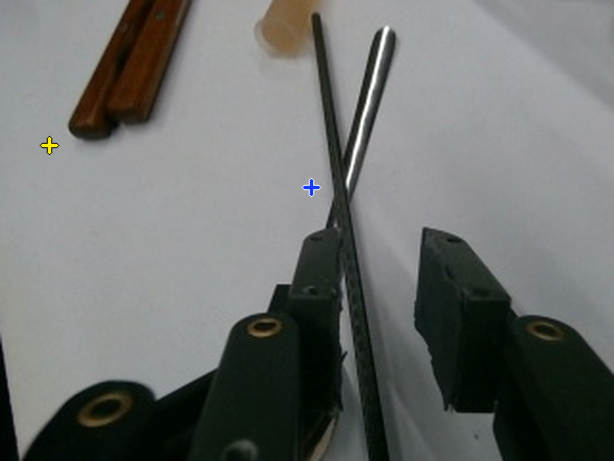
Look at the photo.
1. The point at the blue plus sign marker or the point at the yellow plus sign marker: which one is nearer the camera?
point at the blue plus sign marker
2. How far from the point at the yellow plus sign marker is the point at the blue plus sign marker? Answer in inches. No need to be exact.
5
